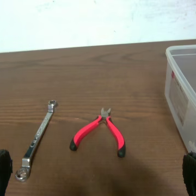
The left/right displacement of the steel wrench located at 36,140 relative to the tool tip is 10.2 centimeters to the left.
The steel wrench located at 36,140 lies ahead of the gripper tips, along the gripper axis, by 16.4 centimeters.
